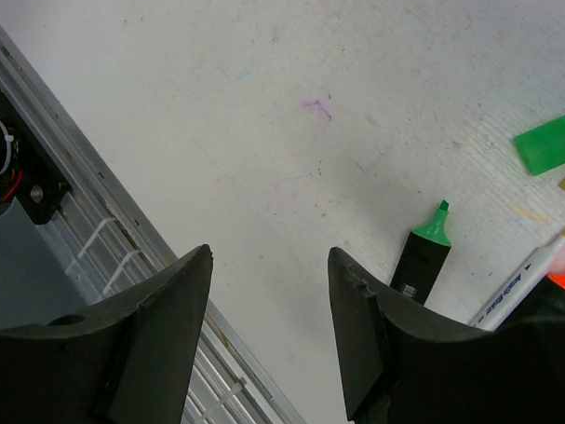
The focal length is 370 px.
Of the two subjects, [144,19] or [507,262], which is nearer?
[507,262]

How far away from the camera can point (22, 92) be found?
0.43 meters

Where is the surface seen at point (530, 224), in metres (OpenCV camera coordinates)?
(0.157, 0.008, 0.228)

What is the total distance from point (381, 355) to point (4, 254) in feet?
1.79

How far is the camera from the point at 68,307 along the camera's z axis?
0.42 meters

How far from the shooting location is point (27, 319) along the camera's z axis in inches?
17.94

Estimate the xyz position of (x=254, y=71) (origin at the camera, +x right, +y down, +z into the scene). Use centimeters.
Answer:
(-2.3, -11.5, 29.9)

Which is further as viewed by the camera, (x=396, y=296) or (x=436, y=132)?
(x=436, y=132)

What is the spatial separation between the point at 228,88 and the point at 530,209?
0.24 meters

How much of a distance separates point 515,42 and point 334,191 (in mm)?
149

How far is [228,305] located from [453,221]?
0.20m

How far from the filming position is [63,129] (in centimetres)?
40.8

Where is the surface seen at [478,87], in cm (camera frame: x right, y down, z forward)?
(12.8, -8.1, 23.4)

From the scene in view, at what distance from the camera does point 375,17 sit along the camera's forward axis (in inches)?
10.13

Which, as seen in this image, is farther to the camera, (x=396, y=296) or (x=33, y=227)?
(x=33, y=227)

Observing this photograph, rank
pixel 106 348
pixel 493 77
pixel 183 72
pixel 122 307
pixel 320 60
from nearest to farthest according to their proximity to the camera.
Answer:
pixel 106 348 → pixel 122 307 → pixel 493 77 → pixel 320 60 → pixel 183 72

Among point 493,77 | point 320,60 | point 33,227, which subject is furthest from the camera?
point 33,227

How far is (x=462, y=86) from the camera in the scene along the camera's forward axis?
0.24 metres

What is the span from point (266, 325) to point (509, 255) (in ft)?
0.63

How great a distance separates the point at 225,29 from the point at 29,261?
366mm

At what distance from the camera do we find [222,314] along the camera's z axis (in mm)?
331

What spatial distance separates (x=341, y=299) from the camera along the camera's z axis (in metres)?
0.12

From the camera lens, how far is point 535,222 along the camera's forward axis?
0.745 ft
